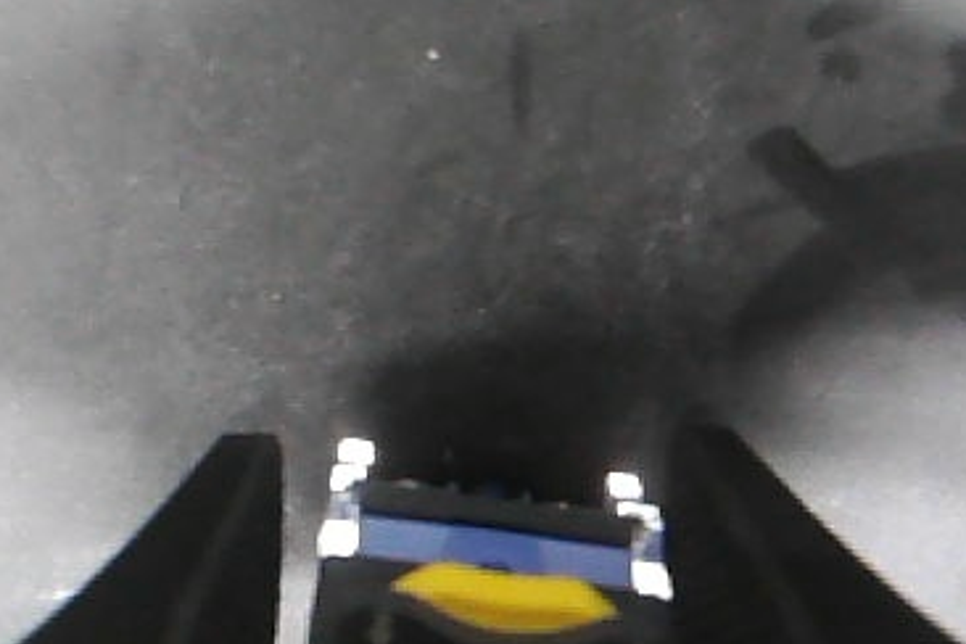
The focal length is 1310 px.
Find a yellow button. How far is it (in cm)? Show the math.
Position in the image: (484, 600)
Edges: (393, 586), (616, 614)
Span in pixels = sqrt((616 - 393)^2 + (614 - 586)^2) = 225 px
Actual span: about 1.8 cm
Depth = focal length * actual span / span in pixels = 1310 * 1.8 / 225 = 10.5 cm
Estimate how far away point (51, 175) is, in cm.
12.2
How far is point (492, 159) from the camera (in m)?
0.12
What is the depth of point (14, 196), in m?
0.12
